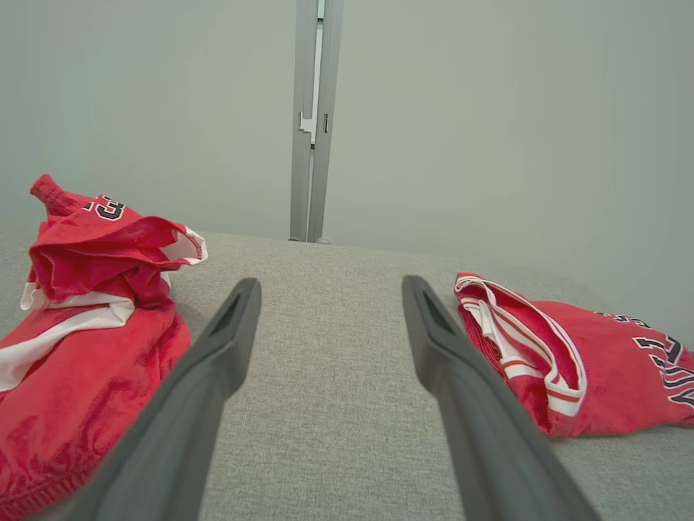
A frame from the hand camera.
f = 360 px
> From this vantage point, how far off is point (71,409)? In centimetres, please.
approx. 17.2 cm
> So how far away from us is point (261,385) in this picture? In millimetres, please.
approx. 253 mm
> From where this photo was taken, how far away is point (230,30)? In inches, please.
approx. 24.2 in
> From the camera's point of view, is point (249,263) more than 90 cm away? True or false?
false
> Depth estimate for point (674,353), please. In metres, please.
approx. 0.324 m
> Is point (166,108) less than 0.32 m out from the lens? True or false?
false
